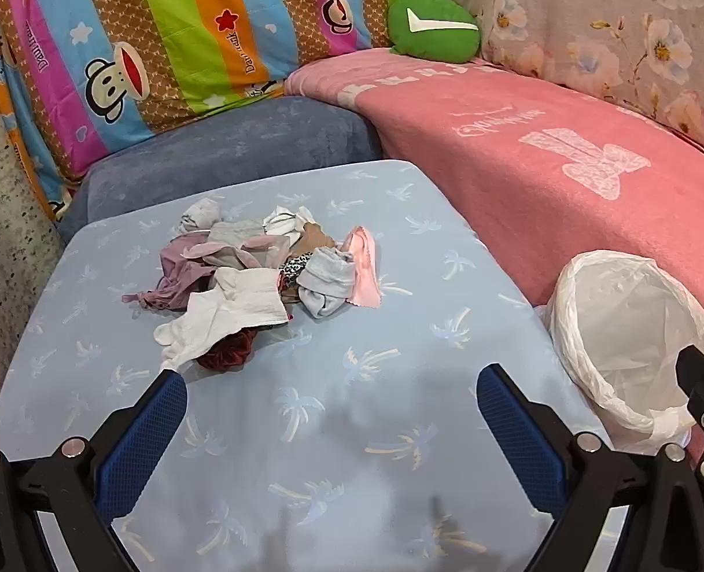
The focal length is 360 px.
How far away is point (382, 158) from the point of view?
0.881 metres

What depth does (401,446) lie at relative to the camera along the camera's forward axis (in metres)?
0.260

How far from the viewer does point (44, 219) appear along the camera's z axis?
0.658 metres

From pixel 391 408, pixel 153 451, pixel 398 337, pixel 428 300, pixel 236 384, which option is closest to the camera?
pixel 153 451

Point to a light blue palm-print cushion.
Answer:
(313, 427)

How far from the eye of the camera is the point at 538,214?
1.628 feet

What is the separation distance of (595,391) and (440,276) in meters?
0.209

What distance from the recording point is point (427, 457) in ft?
0.822

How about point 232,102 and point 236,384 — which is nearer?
point 236,384

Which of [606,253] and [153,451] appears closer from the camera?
[153,451]

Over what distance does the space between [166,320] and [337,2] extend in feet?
3.612

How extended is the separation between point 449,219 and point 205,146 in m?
0.615

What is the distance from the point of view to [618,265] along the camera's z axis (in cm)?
37.0

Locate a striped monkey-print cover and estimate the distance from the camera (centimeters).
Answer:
[162, 22], 63.4 centimeters

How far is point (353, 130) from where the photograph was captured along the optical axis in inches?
31.83

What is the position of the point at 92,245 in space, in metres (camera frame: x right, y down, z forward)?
(-0.451, -0.065, 0.499)

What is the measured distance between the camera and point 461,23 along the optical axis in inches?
38.86

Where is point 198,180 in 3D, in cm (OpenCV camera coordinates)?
(-31.3, -21.3, 65.6)

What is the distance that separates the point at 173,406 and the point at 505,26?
1.335 m
